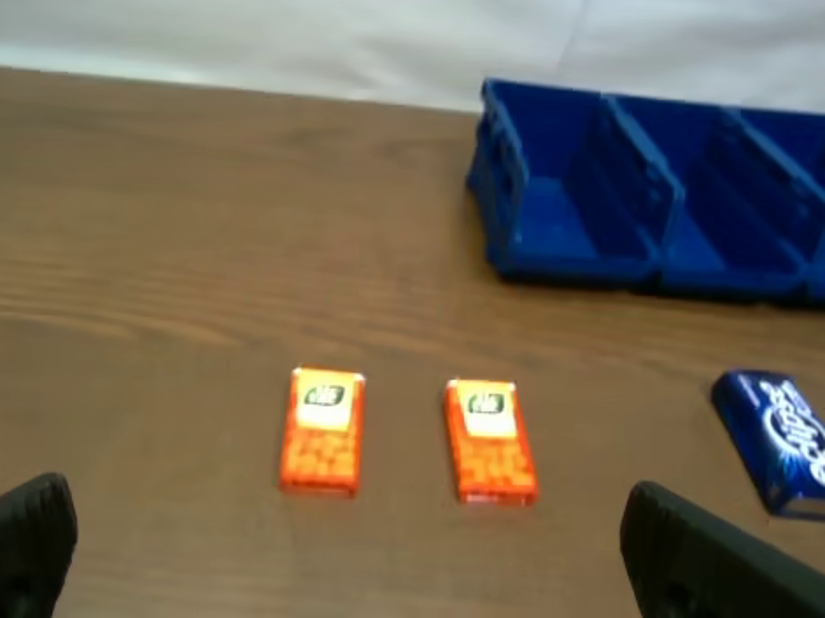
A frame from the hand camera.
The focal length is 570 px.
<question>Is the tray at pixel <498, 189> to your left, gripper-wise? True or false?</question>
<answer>false</answer>
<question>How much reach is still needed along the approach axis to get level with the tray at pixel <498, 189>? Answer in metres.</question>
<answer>0.314 m</answer>
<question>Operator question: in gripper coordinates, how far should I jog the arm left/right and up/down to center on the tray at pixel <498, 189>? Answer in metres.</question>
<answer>0.089 m right, 0.028 m down</answer>
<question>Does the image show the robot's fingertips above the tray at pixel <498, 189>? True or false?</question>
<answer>false</answer>
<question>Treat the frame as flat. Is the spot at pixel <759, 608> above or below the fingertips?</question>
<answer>below</answer>
